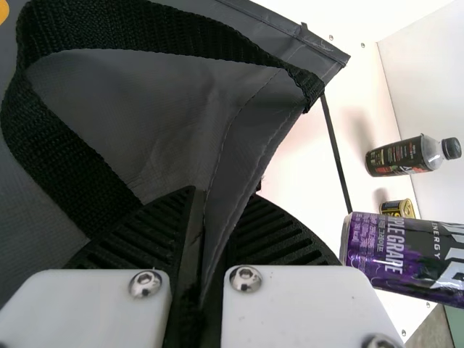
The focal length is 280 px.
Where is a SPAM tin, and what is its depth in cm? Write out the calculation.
Position in the image: (397, 209)
Edge pixels: (380, 205), (413, 208)
Apparent size = sqrt((413 - 380)^2 + (208 - 205)^2) = 33 px
Actual size: about 6.9 cm
Distance from the camera = focal length * actual size / apparent size = 280 * 6.9 / 33 = 58.5 cm
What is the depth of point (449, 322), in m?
2.316
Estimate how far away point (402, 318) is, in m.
0.615
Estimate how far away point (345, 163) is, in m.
0.583
